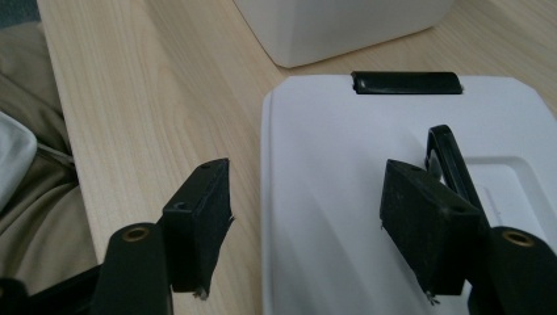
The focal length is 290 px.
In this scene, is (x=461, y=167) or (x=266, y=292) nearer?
(x=461, y=167)

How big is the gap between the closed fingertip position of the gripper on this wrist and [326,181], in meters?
0.03

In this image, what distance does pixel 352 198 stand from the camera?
13.9cm

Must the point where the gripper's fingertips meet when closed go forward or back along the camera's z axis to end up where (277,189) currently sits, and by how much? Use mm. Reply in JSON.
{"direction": "forward", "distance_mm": 27}

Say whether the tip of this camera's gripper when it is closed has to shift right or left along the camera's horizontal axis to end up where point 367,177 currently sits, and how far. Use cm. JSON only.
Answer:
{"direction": "right", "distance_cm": 3.6}

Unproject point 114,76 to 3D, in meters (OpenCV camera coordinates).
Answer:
(-0.113, -0.057, 0.197)

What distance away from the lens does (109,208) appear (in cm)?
15.6

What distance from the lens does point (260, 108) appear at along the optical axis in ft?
0.64

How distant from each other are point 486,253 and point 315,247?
0.241ft

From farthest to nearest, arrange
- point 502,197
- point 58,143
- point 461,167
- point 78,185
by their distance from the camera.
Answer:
1. point 58,143
2. point 78,185
3. point 502,197
4. point 461,167

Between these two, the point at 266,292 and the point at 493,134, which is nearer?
the point at 266,292

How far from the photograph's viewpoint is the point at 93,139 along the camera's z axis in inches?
6.84

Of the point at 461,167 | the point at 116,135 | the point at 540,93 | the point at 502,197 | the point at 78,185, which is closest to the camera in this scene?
the point at 461,167

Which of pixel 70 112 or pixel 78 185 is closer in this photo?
pixel 70 112

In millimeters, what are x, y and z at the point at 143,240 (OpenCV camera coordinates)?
(-31, 19, 65)

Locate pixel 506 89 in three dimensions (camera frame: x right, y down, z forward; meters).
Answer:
(0.143, -0.043, 0.177)

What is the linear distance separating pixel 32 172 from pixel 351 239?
28.6 cm

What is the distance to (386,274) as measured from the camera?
124 mm

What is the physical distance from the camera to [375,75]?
0.17 metres

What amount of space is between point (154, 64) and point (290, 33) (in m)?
0.10

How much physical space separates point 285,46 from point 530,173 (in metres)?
0.16

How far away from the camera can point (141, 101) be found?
189mm

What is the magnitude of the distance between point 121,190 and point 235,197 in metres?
0.07

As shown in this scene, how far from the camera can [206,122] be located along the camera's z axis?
7.30 inches

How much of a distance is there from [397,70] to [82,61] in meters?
0.23

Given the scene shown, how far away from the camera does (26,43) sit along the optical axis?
31.7cm

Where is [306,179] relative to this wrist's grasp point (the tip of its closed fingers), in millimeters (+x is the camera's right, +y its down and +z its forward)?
(5, 2, 30)
